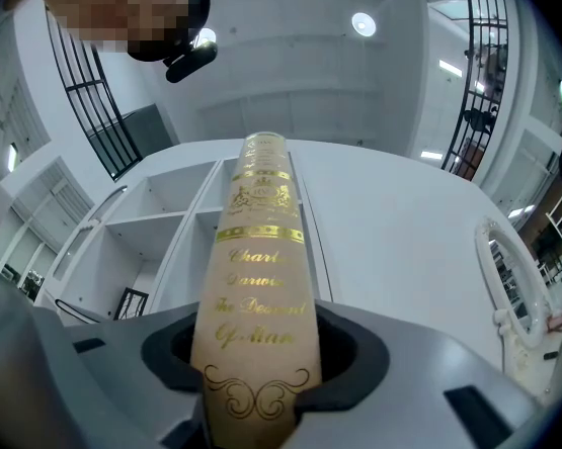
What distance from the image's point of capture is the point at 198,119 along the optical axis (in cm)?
326.7

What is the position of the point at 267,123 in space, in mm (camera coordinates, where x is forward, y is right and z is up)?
(3557, -302, 2639)

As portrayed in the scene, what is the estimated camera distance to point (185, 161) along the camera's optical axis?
1343 millimetres

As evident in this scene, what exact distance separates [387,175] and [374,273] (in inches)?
27.93

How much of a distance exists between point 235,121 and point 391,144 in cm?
397.4

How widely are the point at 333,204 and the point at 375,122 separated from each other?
447.2 cm

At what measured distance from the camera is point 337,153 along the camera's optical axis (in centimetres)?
109.1

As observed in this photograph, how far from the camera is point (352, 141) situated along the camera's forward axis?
3855 mm

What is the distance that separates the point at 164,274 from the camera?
22.8 cm

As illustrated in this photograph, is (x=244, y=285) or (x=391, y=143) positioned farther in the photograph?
(x=391, y=143)

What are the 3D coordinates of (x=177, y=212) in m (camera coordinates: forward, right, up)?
(0.347, -0.269, 0.031)

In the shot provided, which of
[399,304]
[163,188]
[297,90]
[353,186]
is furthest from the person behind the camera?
[297,90]

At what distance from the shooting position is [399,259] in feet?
1.539

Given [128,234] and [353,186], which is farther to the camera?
[353,186]

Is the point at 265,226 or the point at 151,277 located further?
the point at 151,277

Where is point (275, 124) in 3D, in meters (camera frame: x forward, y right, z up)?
(3.586, -0.092, 2.615)

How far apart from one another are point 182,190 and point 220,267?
2.417 ft

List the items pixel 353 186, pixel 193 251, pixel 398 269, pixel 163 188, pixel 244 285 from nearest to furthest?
1. pixel 244 285
2. pixel 193 251
3. pixel 398 269
4. pixel 163 188
5. pixel 353 186

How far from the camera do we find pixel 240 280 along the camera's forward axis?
6.2cm

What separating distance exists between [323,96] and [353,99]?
2.644 feet

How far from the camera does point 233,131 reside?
3603mm

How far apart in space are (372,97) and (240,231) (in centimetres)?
495.6

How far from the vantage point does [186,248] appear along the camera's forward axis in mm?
293
